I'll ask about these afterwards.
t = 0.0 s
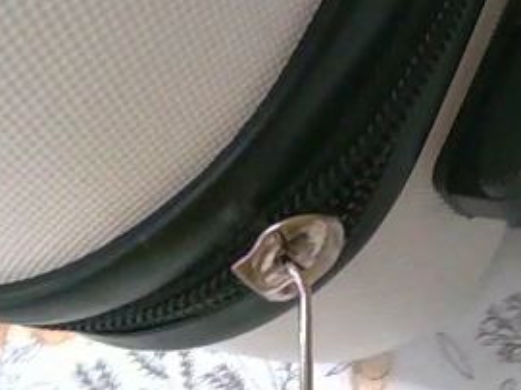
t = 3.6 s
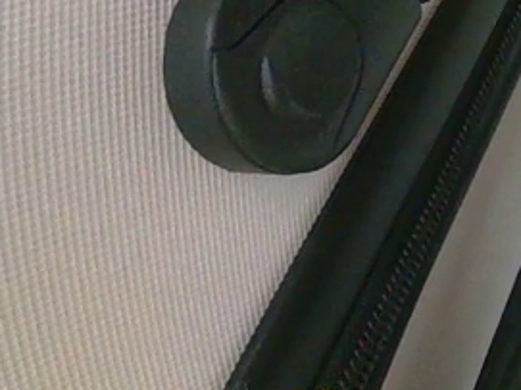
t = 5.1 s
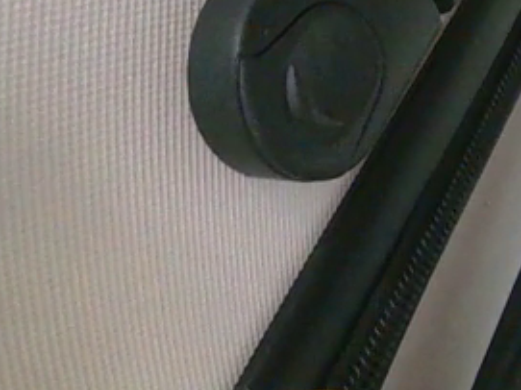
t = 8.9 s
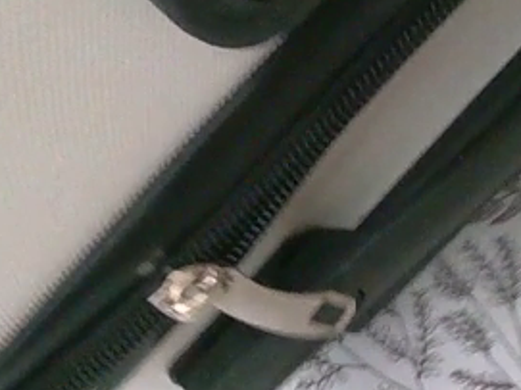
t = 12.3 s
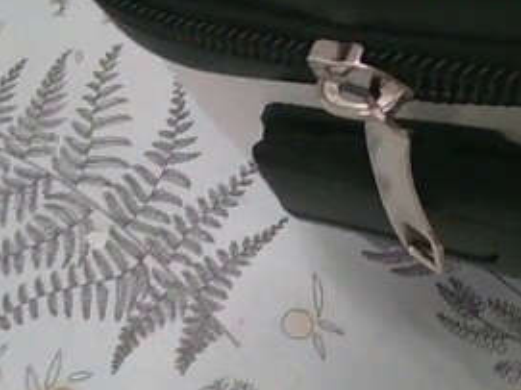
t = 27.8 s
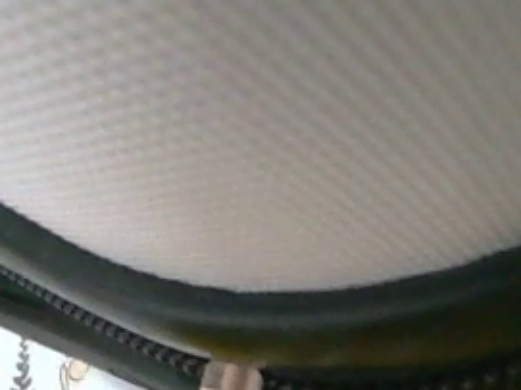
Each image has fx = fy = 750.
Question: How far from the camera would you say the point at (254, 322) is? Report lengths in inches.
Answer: About 2.6 inches.

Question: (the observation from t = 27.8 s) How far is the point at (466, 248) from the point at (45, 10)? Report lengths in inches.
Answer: About 1.4 inches.

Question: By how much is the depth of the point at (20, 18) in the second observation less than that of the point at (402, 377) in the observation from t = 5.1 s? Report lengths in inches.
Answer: 1.6 inches.

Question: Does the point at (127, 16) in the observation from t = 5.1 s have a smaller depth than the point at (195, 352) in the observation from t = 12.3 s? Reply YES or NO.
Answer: YES.

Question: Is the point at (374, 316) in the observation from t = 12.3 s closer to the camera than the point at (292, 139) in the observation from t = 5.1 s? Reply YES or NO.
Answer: NO.

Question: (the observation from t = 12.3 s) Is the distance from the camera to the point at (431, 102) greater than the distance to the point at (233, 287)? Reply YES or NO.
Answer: NO.

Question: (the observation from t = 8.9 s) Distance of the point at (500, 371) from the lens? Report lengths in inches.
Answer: About 8.1 inches.

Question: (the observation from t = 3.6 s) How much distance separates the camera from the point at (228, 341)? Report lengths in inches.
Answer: About 4.1 inches.

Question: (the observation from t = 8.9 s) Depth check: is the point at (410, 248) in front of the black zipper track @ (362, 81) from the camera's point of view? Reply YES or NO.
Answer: NO.

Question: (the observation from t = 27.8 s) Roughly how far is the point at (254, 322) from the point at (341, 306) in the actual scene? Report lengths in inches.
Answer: About 0.3 inches.

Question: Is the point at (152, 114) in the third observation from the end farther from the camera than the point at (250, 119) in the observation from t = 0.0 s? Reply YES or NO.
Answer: YES.

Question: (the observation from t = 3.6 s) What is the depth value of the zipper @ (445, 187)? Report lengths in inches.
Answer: About 4.9 inches.

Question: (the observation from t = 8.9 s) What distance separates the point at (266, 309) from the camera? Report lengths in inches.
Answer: About 5.5 inches.

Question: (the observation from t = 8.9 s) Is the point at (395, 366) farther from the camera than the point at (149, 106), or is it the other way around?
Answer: The point at (395, 366).

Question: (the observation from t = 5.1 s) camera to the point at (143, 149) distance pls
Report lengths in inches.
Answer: About 3.8 inches.

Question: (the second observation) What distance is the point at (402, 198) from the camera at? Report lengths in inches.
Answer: About 4.6 inches.

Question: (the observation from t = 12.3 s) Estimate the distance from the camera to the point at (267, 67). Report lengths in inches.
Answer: About 4.3 inches.

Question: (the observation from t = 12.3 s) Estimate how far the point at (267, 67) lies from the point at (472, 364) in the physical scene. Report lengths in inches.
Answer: About 4.0 inches.

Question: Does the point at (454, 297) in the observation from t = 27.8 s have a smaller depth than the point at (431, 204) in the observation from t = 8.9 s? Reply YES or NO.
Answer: YES.

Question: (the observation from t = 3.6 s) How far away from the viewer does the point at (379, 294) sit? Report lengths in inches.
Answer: About 4.5 inches.

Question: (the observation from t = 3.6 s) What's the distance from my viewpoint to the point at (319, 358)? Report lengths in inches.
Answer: About 4.2 inches.

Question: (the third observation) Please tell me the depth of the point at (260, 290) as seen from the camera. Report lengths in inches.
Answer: About 4.3 inches.

